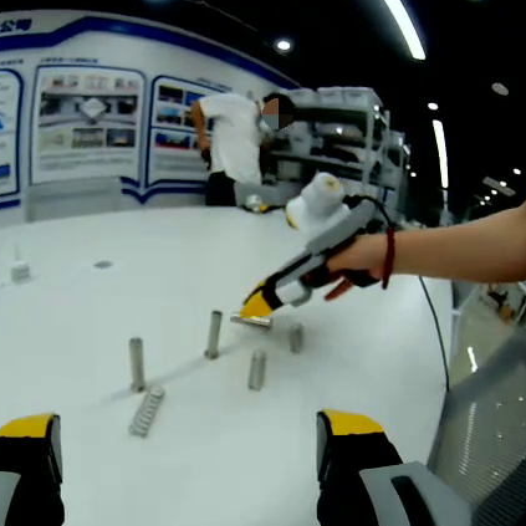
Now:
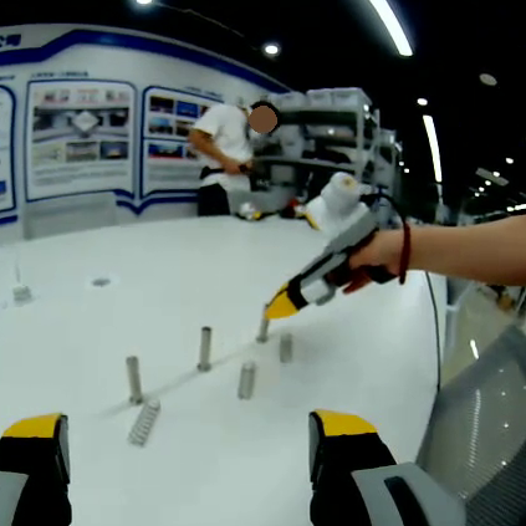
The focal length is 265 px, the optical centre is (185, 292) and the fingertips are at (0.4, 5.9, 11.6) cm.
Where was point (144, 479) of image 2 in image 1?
[146, 474]
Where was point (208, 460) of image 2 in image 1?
[215, 455]
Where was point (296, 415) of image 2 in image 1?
[302, 410]
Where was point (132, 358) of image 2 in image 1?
[136, 340]
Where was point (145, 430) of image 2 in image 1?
[147, 420]
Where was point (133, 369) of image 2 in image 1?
[137, 353]
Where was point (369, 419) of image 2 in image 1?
[377, 419]
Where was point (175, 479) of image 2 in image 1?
[180, 475]
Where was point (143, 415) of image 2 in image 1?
[145, 404]
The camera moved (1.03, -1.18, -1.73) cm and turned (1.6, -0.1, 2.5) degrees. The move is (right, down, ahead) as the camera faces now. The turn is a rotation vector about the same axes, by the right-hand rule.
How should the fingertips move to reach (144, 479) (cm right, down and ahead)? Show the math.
Same point in image 1: (146, 474)
Lens distortion: too large to triangulate
Estimated depth ≈ 17.9 cm
Right of the camera ≈ -3.4 cm
Down from the camera ≈ 15.6 cm
From the fingertips = (right, down, depth) - fingertips = (-3.4, 15.6, 17.9) - (0.4, 5.9, 11.6) = (-3.8, 9.7, 6.3) cm
Is that point where the fingertips would close? no
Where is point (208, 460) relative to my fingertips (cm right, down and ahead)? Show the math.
Same point in image 1: (215, 455)
Lens distortion: too large to triangulate
Estimated depth ≈ 19.9 cm
Right of the camera ≈ 2.0 cm
Down from the camera ≈ 14.9 cm
From the fingertips = (right, down, depth) - fingertips = (2.0, 14.9, 19.9) - (0.4, 5.9, 11.6) = (1.6, 9.0, 8.3) cm
Is that point where the fingertips would close? no
